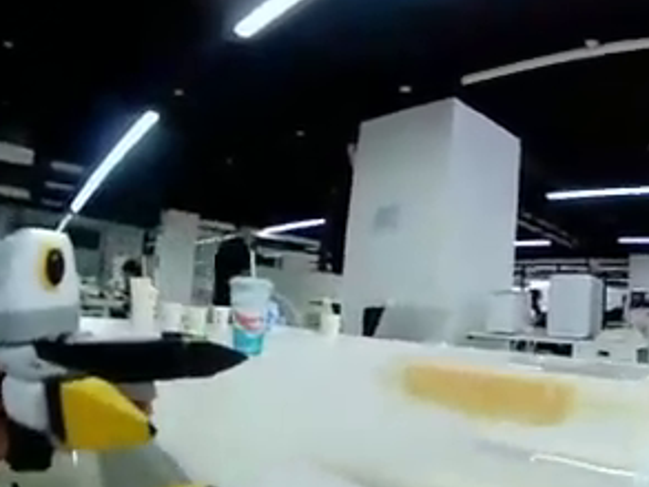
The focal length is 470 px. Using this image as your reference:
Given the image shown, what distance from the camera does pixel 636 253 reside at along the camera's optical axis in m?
4.821

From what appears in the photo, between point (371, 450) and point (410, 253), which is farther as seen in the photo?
point (410, 253)

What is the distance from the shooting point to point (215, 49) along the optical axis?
3.593 metres

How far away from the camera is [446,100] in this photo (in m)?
3.668

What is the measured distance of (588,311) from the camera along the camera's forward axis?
8.103ft

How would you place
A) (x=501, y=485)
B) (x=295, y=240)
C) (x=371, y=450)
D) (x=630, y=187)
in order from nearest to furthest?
(x=501, y=485) → (x=371, y=450) → (x=630, y=187) → (x=295, y=240)

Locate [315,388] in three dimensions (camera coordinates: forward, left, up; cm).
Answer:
(64.8, 1.9, -20.3)

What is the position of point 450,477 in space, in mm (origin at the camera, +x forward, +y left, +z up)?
(286, -80, -162)

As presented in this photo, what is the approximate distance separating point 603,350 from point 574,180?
3.014m

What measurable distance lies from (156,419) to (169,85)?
430.4 cm

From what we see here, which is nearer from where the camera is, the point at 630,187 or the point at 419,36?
the point at 419,36

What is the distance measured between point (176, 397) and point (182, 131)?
16.205 feet

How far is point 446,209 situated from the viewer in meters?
3.394

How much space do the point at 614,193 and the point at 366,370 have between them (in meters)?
4.813

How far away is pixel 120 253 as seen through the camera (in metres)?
6.203

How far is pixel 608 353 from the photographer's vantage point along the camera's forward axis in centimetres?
226.5

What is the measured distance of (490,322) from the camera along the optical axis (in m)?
3.046

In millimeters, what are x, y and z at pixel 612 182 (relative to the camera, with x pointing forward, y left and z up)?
(4529, -3184, 776)

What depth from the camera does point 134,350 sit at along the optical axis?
0.291 metres

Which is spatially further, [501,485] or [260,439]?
[260,439]

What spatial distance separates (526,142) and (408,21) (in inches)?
78.24

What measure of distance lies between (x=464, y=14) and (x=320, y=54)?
119.5 centimetres

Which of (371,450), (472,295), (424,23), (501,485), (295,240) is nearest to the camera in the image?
(501,485)
